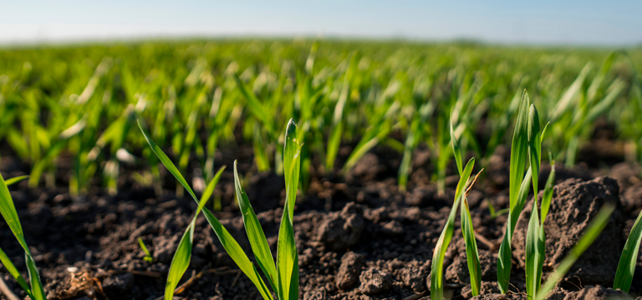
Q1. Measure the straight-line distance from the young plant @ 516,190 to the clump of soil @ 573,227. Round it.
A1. 3 in

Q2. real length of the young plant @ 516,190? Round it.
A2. 4 in

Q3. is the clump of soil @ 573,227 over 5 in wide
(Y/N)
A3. N

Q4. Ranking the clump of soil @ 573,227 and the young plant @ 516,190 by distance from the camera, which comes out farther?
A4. the clump of soil

